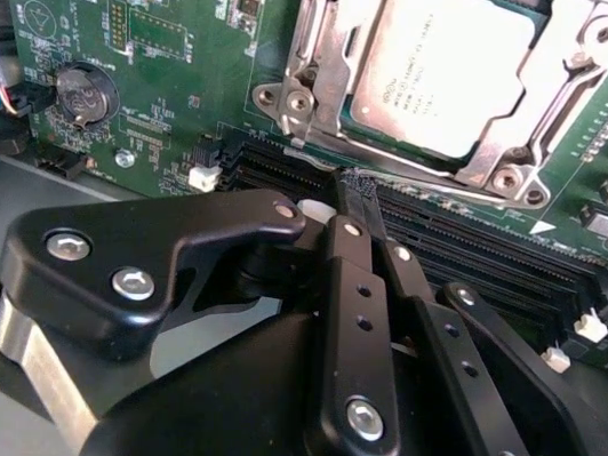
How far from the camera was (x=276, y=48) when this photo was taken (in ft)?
0.462

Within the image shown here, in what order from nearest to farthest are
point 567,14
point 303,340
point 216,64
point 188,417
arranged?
point 188,417, point 303,340, point 567,14, point 216,64

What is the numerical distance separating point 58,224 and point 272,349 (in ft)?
0.139

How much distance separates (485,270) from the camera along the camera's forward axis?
167 mm

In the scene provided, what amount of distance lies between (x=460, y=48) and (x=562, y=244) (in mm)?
80

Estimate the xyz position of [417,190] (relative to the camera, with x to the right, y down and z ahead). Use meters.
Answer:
(0.040, -0.013, 0.157)

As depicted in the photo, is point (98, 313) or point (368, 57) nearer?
point (98, 313)

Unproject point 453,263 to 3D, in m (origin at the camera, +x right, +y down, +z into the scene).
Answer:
(0.056, 0.013, 0.169)

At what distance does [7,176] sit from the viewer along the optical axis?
187 millimetres

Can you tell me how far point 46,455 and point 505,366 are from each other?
0.383 feet

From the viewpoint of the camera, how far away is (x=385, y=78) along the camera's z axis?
0.129m

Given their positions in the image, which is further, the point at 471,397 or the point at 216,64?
the point at 216,64

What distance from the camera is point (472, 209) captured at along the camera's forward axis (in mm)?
155

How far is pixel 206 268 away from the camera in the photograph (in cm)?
9.9

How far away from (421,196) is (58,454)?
0.436 feet

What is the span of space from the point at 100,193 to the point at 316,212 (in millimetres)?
110

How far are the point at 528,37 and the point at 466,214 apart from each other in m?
0.062

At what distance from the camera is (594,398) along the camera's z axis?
6.84 inches

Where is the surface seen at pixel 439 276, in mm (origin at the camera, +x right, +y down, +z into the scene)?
(52, 18, 173)

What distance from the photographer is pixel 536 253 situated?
0.156 meters

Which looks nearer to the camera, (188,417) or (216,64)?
(188,417)

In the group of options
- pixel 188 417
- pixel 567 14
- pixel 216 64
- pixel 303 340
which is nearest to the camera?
pixel 188 417

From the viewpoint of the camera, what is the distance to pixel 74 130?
18.4cm
